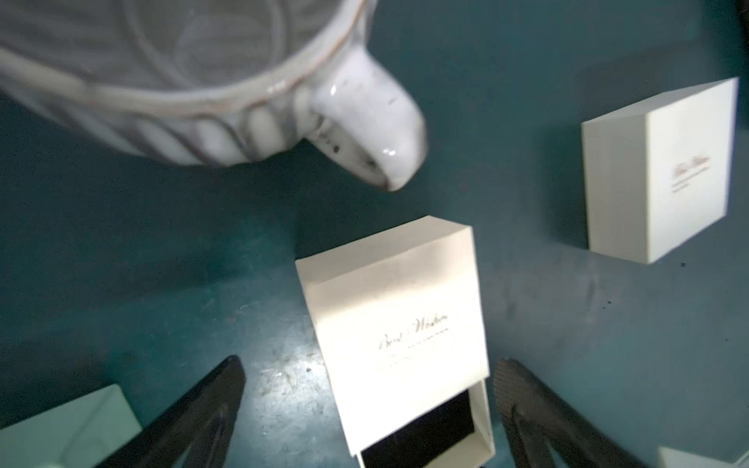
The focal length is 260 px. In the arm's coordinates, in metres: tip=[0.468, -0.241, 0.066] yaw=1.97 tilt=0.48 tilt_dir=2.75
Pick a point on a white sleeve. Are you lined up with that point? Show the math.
White sleeve: at (396, 323)
Going straight down, the gripper lands at: (363, 358)
Gap right in the picture ≈ 0.015 m
Gap up in the picture ≈ 0.011 m
Picture right, in the arm's axes = (cos(yaw), sin(yaw)) = (cos(1.97), sin(1.97)) = (-0.389, 0.921)
Picture up, in the arm's axes = (-sin(yaw), cos(yaw)) = (-0.921, -0.389)
Move = gap right × picture right + gap up × picture up = 0.015 × (-0.389, 0.921) + 0.011 × (-0.921, -0.389) = (-0.016, 0.010) m
New position = tip + move = (0.468, -0.241) + (-0.016, 0.010) = (0.452, -0.231) m
Distance to move = √((-0.016)² + 0.010²) = 0.019 m
Lined up (within 0.02 m)? 0.019 < 0.02, so yes
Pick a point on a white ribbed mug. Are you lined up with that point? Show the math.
White ribbed mug: at (203, 101)
Going straight down, the gripper lands at: (363, 358)
Gap right in the picture ≈ -0.041 m
Gap up in the picture ≈ 0.077 m
Picture right, in the arm's axes = (cos(yaw), sin(yaw)) = (cos(1.97), sin(1.97)) = (-0.389, 0.921)
Picture up, in the arm's axes = (-sin(yaw), cos(yaw)) = (-0.921, -0.389)
Move = gap right × picture right + gap up × picture up = -0.041 × (-0.389, 0.921) + 0.077 × (-0.921, -0.389) = (-0.055, -0.068) m
New position = tip + move = (0.468, -0.241) + (-0.055, -0.068) = (0.413, -0.309) m
Distance to move = √((-0.055)² + (-0.068)²) = 0.087 m
Lined up (within 0.02 m)? 0.087 ≥ 0.02, so no
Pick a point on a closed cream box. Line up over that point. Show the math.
Closed cream box: at (664, 170)
Going straight down, the gripper lands at: (363, 358)
Gap right in the picture ≈ 0.187 m
Gap up in the picture ≈ 0.072 m
Picture right, in the arm's axes = (cos(yaw), sin(yaw)) = (cos(1.97), sin(1.97)) = (-0.389, 0.921)
Picture up, in the arm's axes = (-sin(yaw), cos(yaw)) = (-0.921, -0.389)
Move = gap right × picture right + gap up × picture up = 0.187 × (-0.389, 0.921) + 0.072 × (-0.921, -0.389) = (-0.139, 0.144) m
New position = tip + move = (0.468, -0.241) + (-0.139, 0.144) = (0.329, -0.097) m
Distance to move = √((-0.139)² + 0.144²) = 0.200 m
Lined up before the move (within 0.02 m)? 0.200 ≥ 0.02, so no
